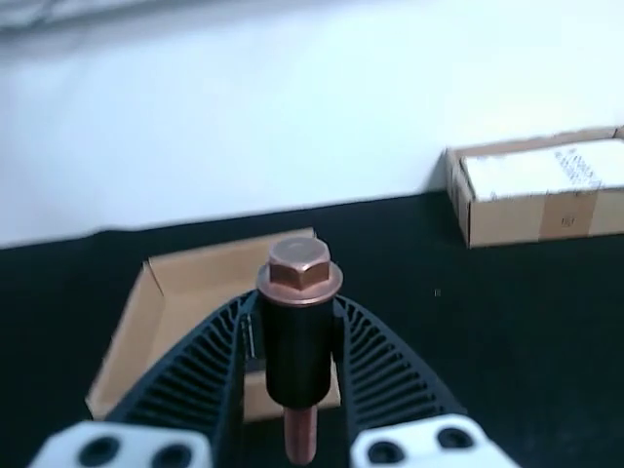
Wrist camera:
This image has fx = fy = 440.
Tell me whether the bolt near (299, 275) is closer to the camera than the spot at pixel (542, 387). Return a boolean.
true

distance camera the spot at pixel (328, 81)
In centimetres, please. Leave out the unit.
43

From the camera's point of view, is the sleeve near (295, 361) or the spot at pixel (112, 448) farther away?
sleeve near (295, 361)

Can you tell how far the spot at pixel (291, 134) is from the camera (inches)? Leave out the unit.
18

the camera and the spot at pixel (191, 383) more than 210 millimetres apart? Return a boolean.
false

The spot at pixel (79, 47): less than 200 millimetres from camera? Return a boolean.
false

